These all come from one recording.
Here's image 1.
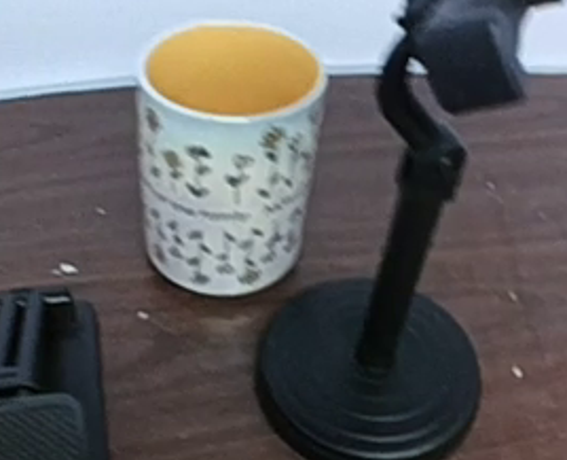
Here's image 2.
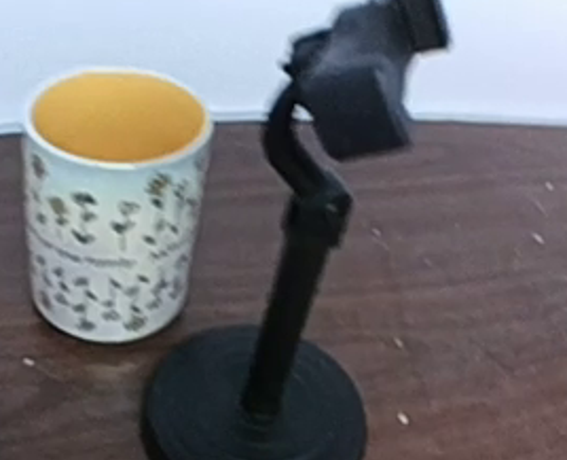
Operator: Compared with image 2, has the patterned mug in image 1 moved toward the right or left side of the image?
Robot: right
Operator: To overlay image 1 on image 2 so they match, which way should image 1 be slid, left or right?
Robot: left
